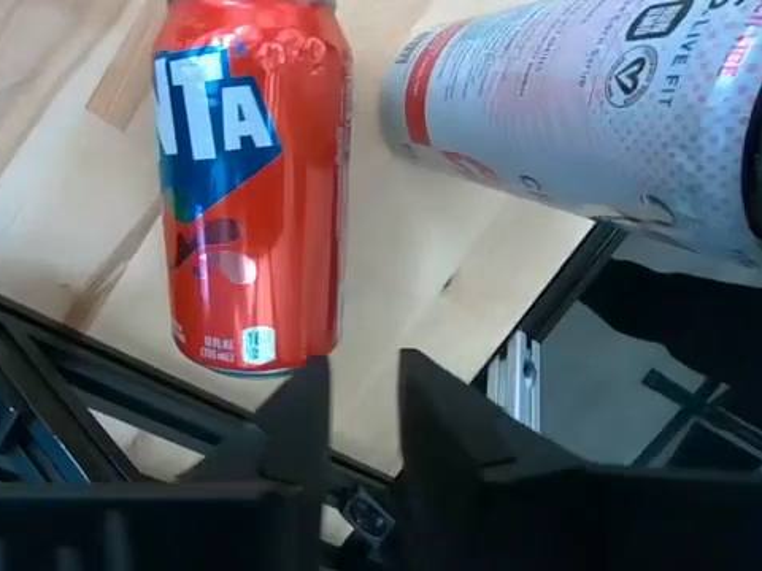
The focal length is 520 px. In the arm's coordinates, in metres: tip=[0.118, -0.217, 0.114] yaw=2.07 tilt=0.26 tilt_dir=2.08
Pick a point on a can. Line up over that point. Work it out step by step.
Can: pixel (251, 54)
Going straight down, the gripper lands at: (293, 288)
Offset right in the picture: about -0.011 m
Offset up in the picture: about 0.068 m
Picture right, in the arm's axes = (cos(yaw), sin(yaw)) = (cos(2.07), sin(2.07)) = (-0.479, 0.878)
Picture up, in the arm's axes = (-sin(yaw), cos(yaw)) = (-0.878, -0.479)
Move = offset right * picture right + offset up * picture up = -0.011 * (-0.479, 0.878) + 0.068 * (-0.878, -0.479) = (-0.054, -0.042) m
New position = tip + move = (0.118, -0.217) + (-0.054, -0.042) = (0.064, -0.259) m
Distance to move = sqrt((-0.054)^2 + (-0.042)^2) = 0.068 m
Lined up already (within 0.02 m)? 0.068 >= 0.02, so no
